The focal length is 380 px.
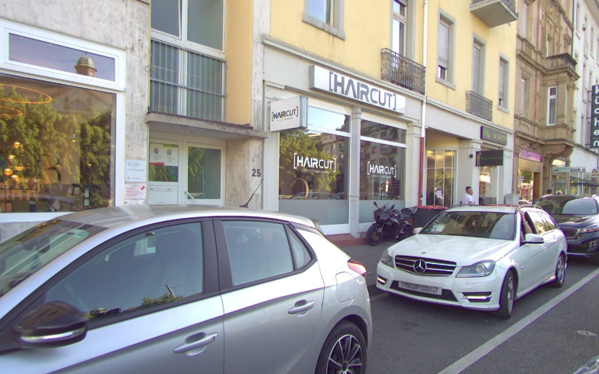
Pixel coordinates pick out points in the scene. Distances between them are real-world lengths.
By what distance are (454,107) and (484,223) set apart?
732cm

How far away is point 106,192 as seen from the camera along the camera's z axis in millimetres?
6598

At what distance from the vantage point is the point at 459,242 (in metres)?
5.44

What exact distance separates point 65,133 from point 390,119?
8993mm

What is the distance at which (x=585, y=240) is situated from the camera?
918cm

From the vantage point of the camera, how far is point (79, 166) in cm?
797

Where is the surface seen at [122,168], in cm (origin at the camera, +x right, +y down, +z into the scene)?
(-284, -29, 585)

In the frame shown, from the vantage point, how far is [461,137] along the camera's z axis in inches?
632

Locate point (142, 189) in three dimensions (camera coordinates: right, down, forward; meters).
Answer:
(-2.61, 0.03, 6.07)

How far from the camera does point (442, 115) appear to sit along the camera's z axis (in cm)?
1368

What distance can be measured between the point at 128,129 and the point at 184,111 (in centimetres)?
179

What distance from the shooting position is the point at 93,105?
287 inches

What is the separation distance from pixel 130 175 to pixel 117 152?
0.39 meters

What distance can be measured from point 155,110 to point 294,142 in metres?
10.0

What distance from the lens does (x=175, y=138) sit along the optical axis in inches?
290

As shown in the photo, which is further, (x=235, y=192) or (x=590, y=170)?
(x=590, y=170)

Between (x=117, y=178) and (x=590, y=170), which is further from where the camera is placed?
(x=590, y=170)

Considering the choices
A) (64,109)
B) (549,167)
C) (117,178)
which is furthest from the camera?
(549,167)

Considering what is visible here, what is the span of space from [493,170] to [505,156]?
3.61 metres

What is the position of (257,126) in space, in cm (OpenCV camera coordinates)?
(-87, -121, 777)

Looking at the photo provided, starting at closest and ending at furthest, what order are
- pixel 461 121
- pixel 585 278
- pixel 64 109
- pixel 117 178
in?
pixel 117 178 < pixel 585 278 < pixel 64 109 < pixel 461 121

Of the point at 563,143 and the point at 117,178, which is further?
the point at 563,143

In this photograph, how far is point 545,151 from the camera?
2237 centimetres
